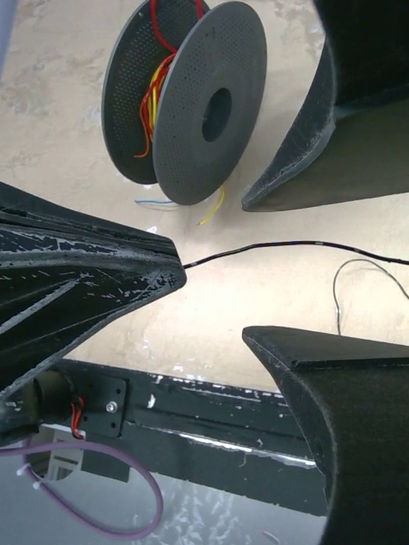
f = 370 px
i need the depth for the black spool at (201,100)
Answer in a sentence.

The black spool at (201,100) has a depth from the camera of 34.1 centimeters.

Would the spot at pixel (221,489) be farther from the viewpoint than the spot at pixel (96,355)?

no

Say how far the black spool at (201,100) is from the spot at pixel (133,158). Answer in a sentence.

Between the black spool at (201,100) and the spot at pixel (133,158), the distance is 9.8 centimeters.

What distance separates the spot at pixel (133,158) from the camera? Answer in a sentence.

Measured from the camera, the spot at pixel (133,158) is 39.4 centimeters away.

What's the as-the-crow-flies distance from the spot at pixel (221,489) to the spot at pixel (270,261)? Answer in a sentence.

The distance separating the spot at pixel (221,489) and the spot at pixel (270,261) is roughly 25.9 centimeters.

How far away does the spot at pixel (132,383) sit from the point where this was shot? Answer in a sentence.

Looking through the camera, the spot at pixel (132,383) is about 46.3 centimeters away.

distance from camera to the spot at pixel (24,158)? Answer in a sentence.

From the viewpoint of this photo, the spot at pixel (24,158) is 58.9 centimeters away.

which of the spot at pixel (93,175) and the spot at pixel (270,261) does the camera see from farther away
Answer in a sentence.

Comparing the spot at pixel (93,175) with the spot at pixel (270,261), the object at greater depth is the spot at pixel (93,175).

